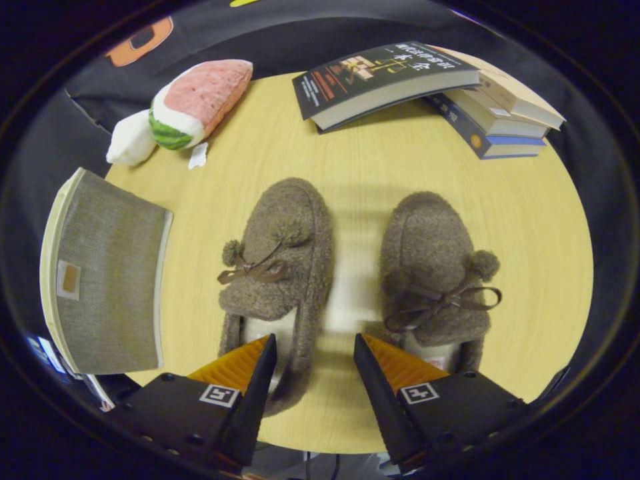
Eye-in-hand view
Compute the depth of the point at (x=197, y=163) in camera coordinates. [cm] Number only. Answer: 28.8
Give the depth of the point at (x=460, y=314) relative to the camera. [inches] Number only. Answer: 4.1
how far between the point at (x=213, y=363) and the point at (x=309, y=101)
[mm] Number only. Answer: 344
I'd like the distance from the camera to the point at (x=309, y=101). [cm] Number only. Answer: 24.1
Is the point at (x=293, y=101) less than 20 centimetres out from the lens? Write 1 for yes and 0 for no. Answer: 0
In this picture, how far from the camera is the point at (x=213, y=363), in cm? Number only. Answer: 8.9
